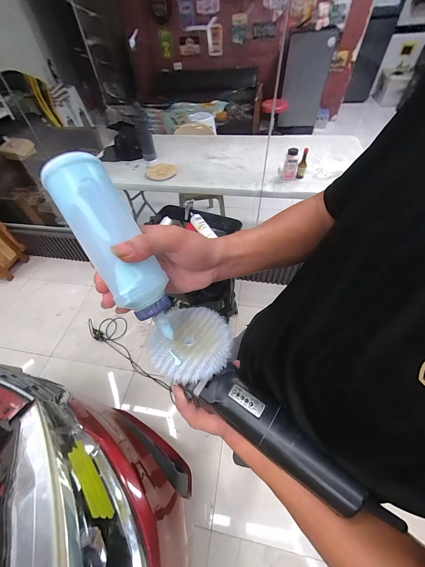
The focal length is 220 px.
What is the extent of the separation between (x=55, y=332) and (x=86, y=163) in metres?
1.78

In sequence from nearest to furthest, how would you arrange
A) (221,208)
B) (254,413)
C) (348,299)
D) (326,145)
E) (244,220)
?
(348,299) → (254,413) → (326,145) → (221,208) → (244,220)

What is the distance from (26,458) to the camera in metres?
0.46

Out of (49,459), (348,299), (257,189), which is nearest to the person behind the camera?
(348,299)

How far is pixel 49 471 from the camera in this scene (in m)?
0.45

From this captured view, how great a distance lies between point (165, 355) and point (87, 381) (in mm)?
1341

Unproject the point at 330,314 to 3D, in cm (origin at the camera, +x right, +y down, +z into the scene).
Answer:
(11.8, 3.2, 22.6)

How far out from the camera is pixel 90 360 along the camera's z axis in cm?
147.4

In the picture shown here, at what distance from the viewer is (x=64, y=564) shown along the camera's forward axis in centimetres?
35.4

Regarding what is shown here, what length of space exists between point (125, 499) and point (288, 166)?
5.006 ft

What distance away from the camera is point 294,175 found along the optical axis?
52.58 inches

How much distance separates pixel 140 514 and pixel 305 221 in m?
0.71

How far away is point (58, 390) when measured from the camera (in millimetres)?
698

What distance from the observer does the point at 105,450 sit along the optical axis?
547 millimetres

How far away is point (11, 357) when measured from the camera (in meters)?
1.51

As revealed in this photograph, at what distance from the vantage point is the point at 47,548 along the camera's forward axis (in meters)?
0.36

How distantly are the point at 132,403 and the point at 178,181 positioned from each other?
4.458 ft

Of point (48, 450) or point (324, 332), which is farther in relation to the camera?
point (48, 450)

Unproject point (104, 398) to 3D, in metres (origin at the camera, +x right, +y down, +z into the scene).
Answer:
(-0.626, 0.669, 1.253)

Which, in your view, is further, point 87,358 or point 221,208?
point 221,208

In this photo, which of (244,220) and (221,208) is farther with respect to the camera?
(244,220)

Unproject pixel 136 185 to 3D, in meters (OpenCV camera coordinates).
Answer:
(-0.473, -0.609, 1.418)

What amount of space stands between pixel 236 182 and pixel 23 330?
6.129ft
